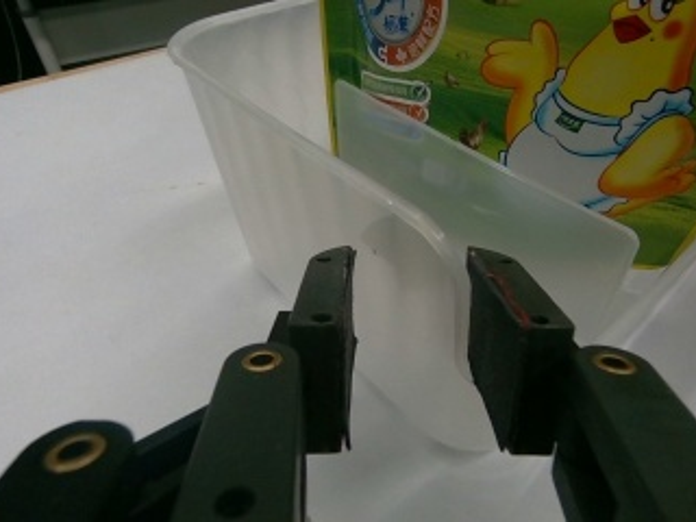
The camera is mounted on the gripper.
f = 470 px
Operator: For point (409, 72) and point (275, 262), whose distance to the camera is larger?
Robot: Point (275, 262), it's more distant.
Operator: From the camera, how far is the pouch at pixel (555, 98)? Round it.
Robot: About 14 centimetres.
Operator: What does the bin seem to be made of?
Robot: It seems to be made of translucent plastic.
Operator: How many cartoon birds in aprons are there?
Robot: There is one cartoon bird wearing an apron.
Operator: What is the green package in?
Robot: The green package is in a translucent bin.
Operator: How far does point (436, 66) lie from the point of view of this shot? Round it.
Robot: Depth: 15 centimetres.
